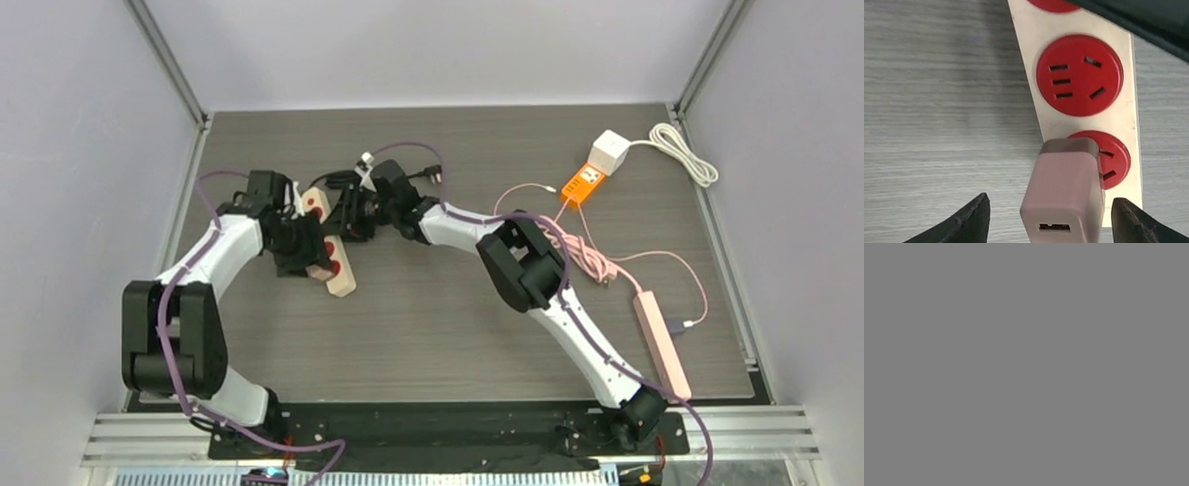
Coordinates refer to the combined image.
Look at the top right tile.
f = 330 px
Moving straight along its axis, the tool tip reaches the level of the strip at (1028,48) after 3 centimetres.
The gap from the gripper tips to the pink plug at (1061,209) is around 3 centimetres.
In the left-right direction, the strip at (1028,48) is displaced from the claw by 1 centimetre left.
